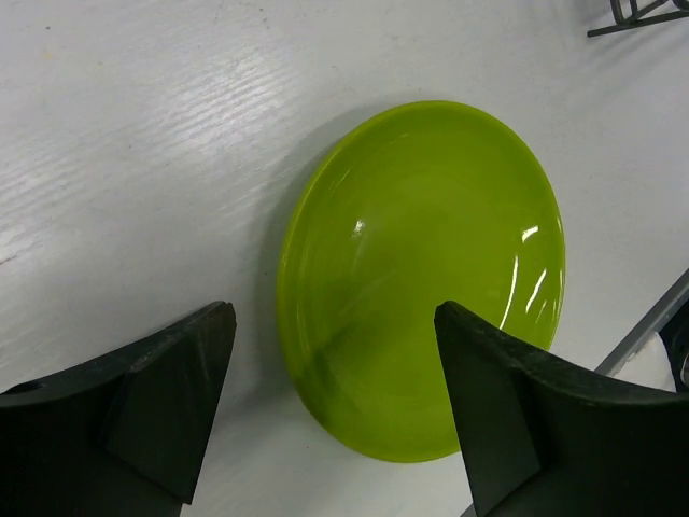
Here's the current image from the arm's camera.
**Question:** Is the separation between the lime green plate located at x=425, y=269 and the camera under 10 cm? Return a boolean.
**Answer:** false

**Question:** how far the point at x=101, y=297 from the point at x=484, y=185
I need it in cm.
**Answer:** about 15.9 cm

